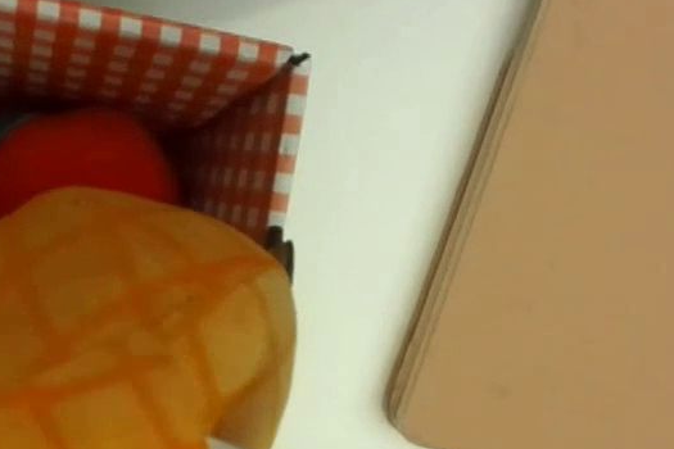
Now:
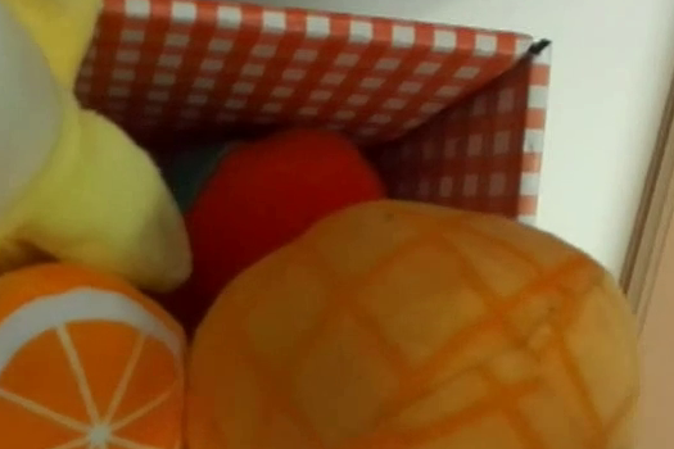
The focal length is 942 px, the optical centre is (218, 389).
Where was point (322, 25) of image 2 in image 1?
[94, 18]
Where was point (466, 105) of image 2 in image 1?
[247, 104]
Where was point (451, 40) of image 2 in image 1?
[215, 44]
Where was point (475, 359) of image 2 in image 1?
[111, 334]
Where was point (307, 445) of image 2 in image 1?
out of view
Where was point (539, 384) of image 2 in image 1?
[165, 361]
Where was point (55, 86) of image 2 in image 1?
out of view
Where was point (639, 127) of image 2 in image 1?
[454, 139]
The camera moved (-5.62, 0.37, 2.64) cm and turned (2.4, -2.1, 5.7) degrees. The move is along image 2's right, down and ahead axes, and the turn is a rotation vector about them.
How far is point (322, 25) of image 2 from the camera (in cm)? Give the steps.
Same point in image 1: (94, 18)
Lens distortion: small
Without the rotation = (94, 18) rotated by (-2.4, 2.1, -5.7) degrees = (97, 77)
Parallax in x = 97 - 322 = -225 px
Pixels from centre = 97 - 218 = -121 px
Depth = (focal length · move right - pixels from centre · move ahead) / parallax = (942 · (-5.62) - (-121) · 2.64) / (-225) = (-5294.04 - (-319.44)) / (-225) = -4974.6 / (-225) = 22.1 cm
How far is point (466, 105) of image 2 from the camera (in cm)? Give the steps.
Same point in image 1: (247, 104)
Lens distortion: small
Without the rotation = (247, 104) rotated by (-2.4, 2.1, -5.7) degrees = (255, 143)
Parallax in x = 255 - 466 = -211 px
Pixels from centre = 255 - 218 = 37 px
Depth = (focal length · move right - pixels from centre · move ahead) / parallax = (942 · (-5.62) - 37 · 2.64) / (-211) = (-5294.04 - 97.68) / (-211) = -5391.72 / (-211) = 25.6 cm
